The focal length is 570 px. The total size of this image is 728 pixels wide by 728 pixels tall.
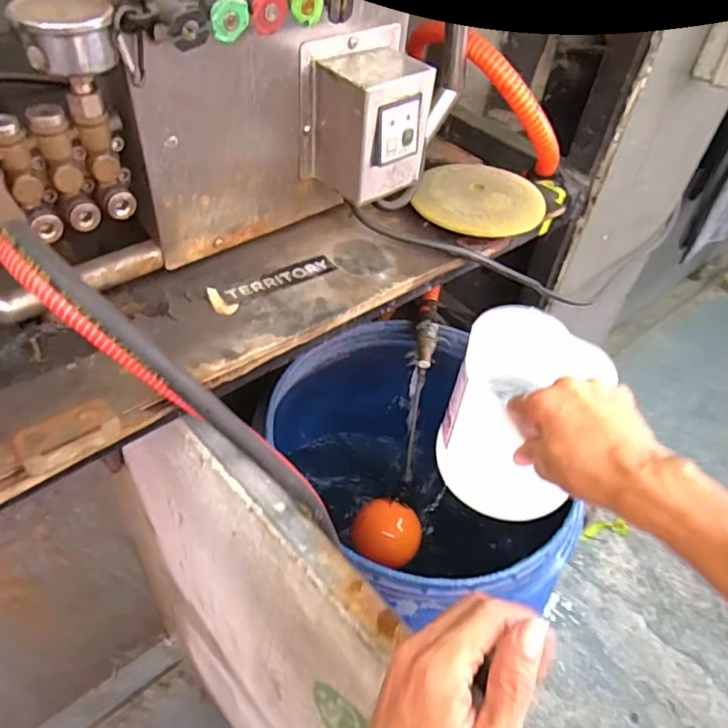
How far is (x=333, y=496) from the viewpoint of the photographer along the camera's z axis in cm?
104.0

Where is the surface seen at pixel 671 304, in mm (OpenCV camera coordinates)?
(1350, -263, 2512)

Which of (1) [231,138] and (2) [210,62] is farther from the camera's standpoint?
(1) [231,138]

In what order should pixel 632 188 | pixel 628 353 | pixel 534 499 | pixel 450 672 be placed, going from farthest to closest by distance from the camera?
pixel 628 353 → pixel 632 188 → pixel 534 499 → pixel 450 672

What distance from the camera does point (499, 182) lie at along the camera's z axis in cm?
62.1

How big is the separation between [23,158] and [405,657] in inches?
14.57

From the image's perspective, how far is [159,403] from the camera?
15.71 inches

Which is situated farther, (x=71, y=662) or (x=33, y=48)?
(x=71, y=662)

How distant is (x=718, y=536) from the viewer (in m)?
0.344

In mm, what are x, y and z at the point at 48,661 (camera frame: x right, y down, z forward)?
(-614, 579, 1115)

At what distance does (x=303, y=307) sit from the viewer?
480 millimetres

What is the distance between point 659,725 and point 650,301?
5.339 feet

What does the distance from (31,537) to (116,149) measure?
74.6 cm

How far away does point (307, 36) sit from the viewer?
17.23 inches

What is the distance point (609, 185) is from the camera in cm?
72.5

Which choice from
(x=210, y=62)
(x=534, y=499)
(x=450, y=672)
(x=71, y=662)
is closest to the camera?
(x=450, y=672)

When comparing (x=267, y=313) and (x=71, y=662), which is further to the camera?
(x=71, y=662)

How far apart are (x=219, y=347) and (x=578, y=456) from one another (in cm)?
27.8

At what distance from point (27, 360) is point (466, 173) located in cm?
46.9

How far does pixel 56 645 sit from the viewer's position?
110.8 cm

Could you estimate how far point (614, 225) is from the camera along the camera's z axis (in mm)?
819

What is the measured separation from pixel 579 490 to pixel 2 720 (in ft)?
4.113

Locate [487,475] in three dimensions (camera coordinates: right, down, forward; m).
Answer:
(0.129, 0.116, 0.598)
